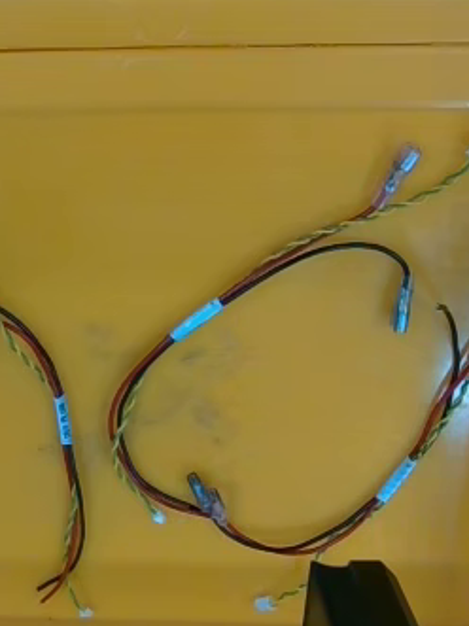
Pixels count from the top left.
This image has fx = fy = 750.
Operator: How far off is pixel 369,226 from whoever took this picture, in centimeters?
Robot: approximately 25.8 centimeters
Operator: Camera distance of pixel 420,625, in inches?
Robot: approximately 14.7 inches
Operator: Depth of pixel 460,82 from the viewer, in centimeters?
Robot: approximately 16.8 centimeters
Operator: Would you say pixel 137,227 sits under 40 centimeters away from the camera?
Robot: yes
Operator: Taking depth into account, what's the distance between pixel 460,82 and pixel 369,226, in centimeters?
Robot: approximately 9.3 centimeters
